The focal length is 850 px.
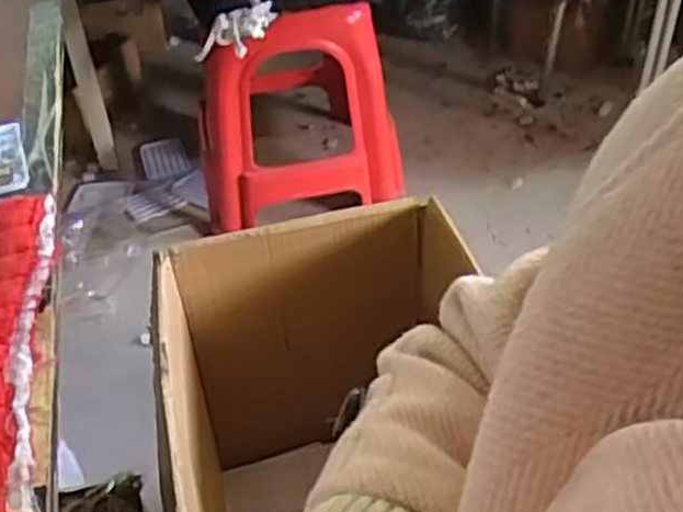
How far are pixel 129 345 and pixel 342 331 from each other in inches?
23.54

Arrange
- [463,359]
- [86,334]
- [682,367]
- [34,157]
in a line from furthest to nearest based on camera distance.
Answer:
[86,334], [34,157], [463,359], [682,367]

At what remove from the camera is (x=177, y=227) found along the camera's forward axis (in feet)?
5.683

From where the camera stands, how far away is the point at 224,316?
100.3cm

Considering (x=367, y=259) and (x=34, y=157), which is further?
(x=367, y=259)

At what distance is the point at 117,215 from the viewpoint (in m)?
1.725

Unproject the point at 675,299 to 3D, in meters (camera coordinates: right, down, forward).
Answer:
(0.090, 0.012, 0.235)

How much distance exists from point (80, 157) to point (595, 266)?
1762mm

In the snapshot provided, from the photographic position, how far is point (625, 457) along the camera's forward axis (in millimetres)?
214

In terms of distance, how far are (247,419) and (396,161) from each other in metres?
0.730

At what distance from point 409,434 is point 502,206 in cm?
143.2

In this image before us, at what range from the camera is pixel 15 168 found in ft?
2.253

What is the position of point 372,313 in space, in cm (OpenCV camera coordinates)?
(3.8, 7.1, 107.7)

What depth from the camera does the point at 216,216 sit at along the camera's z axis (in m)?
1.784

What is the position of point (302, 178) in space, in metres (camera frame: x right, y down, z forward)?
(-0.075, -0.146, 1.597)

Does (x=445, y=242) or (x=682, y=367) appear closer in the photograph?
(x=682, y=367)

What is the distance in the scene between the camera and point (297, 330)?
1.058m

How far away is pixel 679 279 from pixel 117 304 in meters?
1.442

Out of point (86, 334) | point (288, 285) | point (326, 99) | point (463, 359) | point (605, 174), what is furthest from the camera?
point (326, 99)

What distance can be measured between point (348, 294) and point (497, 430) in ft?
2.574

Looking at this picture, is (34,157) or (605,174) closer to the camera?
(605,174)

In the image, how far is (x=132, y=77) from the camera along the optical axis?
204.2 cm

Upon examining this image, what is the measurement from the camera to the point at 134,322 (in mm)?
1562
